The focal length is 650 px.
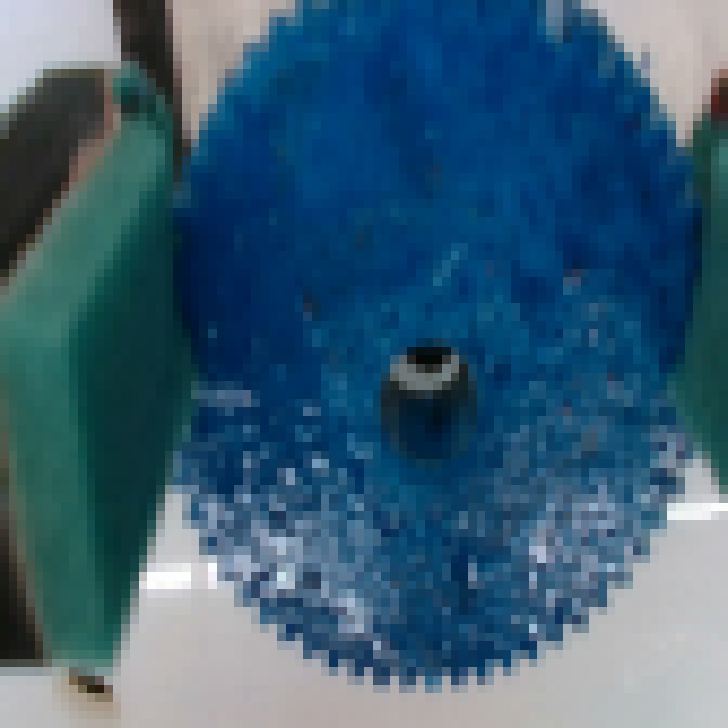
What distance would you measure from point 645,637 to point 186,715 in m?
0.267

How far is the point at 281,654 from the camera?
1.092 ft

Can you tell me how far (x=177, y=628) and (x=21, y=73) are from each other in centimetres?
29.7

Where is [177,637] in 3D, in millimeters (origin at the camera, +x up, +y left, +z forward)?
(-148, 104, 330)

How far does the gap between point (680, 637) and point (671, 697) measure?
45 mm

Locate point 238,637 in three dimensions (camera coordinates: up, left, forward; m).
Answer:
(-0.146, 0.069, 0.329)

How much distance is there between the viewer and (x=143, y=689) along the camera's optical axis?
34.1cm

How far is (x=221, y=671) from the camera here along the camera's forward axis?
33.5 centimetres

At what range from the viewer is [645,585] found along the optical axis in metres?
0.318

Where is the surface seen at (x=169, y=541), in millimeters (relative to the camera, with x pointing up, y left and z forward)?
(-91, 102, 321)

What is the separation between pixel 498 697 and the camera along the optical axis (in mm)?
335

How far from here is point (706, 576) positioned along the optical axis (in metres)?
0.316

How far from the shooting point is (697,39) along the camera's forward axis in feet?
0.868

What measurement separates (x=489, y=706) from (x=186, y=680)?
172 millimetres

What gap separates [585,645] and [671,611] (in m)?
0.051

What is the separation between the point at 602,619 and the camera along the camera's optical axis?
0.324 m

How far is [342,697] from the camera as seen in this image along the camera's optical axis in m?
0.337
